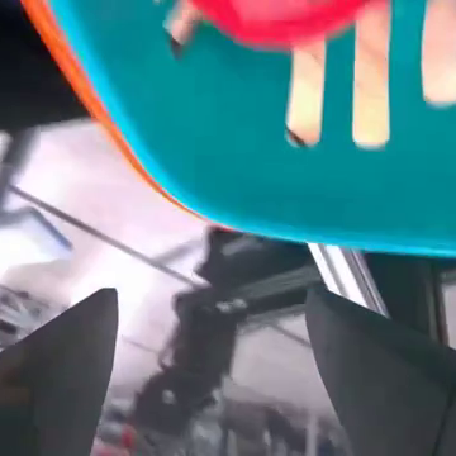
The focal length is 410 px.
- What's the left-right, up-down, front-back correction to get the jaws on the tupperware at 436,139, in cm? Number only. Use signs: + is right and up and forward.
= [8.8, 3.3, 6.3]
